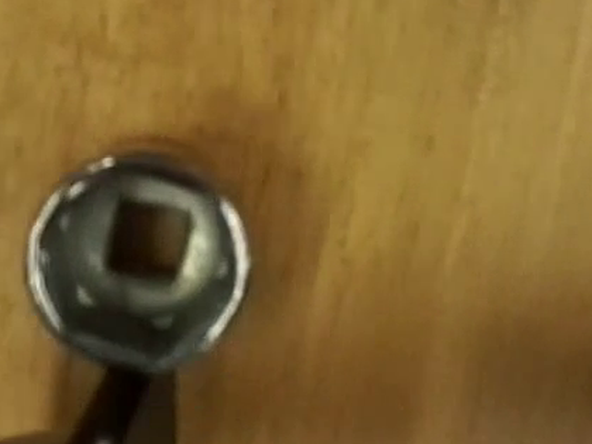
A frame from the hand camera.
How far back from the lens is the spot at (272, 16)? Depth: 14.6 cm.
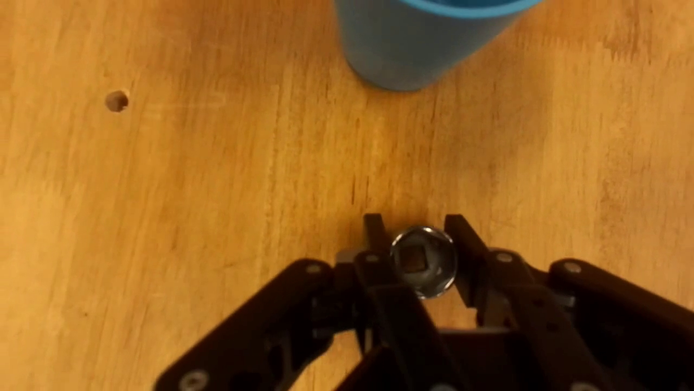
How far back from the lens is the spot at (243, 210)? Depth: 17.2 cm.
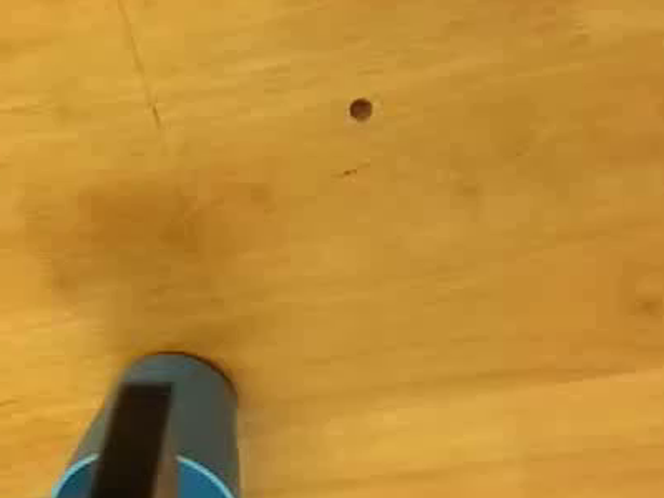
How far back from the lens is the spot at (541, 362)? Depth: 52.6 cm.
